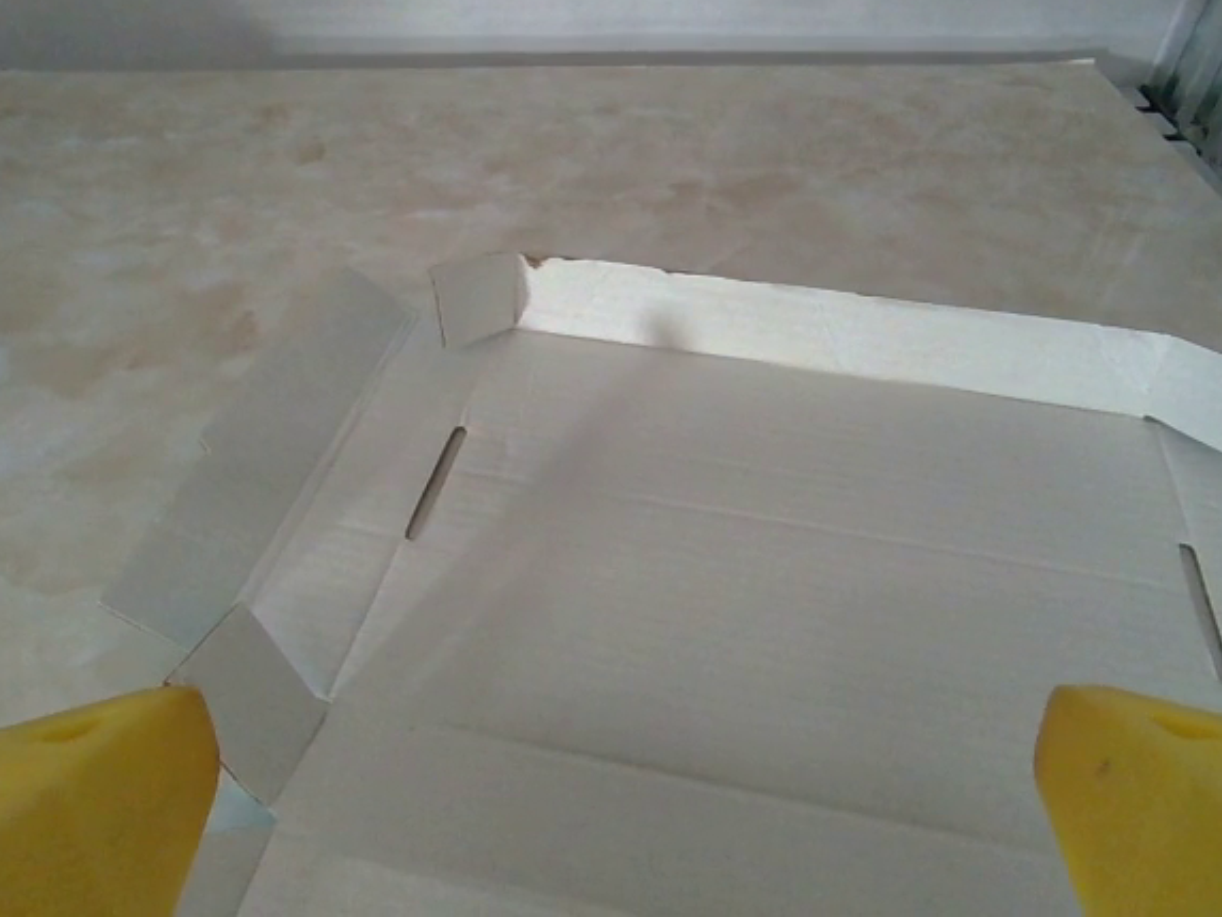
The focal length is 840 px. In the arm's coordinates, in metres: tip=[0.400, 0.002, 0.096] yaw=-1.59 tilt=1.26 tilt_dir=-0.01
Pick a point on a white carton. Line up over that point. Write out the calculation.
White carton: at (679, 596)
Spot straight below the gripper: below the picture
Error right in the picture ≈ 0.012 m
Error up in the picture ≈ 0.073 m
Picture right, in the arm's axes = (cos(yaw), sin(yaw)) = (cos(-1.59), sin(-1.59)) = (-0.019, -1.000)
Picture up, in the arm's axes = (-sin(yaw), cos(yaw)) = (1.000, -0.019)
Move = error right × picture right + error up × picture up = 0.012 × (-0.019, -1.000) + 0.073 × (1.000, -0.019) = (0.073, -0.013) m
Target = tip + move = (0.400, 0.002) + (0.073, -0.013) = (0.473, -0.011) m
Distance to move = √(0.073² + (-0.013)²) = 0.074 m
Already lined up (within 0.02 m)? 0.074 ≥ 0.02, so no
